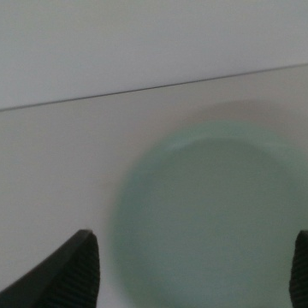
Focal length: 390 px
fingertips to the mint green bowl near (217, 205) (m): 0.243
